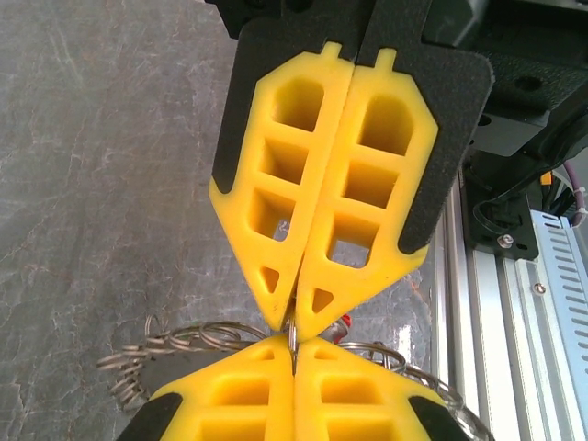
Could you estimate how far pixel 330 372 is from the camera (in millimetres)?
72

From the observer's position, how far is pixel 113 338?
0.860ft

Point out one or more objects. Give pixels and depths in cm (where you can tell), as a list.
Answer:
- aluminium rail [514, 304]: 32.0 cm
- keys [346, 322]

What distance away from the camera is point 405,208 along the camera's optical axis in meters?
0.07

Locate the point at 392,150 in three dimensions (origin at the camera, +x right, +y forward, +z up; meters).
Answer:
(0.024, 0.084, 0.017)

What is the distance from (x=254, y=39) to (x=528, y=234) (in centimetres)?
37.8

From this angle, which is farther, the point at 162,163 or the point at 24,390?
the point at 162,163

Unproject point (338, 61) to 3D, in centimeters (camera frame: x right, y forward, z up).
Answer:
(1.0, 7.3, 3.2)

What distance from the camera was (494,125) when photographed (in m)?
0.11

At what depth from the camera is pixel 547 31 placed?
8.6cm

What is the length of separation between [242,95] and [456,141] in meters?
0.05

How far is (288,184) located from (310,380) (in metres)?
0.04

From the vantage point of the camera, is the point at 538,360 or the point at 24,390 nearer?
the point at 24,390

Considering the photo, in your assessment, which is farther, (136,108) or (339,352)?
(136,108)

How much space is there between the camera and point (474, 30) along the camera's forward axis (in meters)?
0.07

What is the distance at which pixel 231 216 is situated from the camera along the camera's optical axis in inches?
3.29

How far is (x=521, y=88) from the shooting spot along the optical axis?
97 mm

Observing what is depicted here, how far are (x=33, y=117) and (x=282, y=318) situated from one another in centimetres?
42.1
